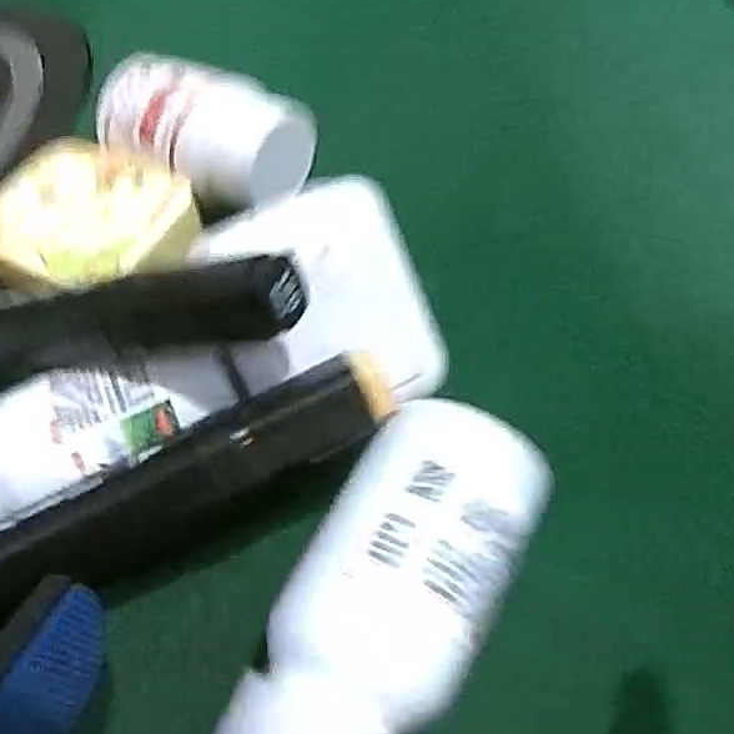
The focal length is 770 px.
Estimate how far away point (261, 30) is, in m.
0.280
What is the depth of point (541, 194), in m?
0.218
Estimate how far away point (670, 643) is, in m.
0.141
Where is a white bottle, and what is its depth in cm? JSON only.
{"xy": [383, 616], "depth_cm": 11.7}
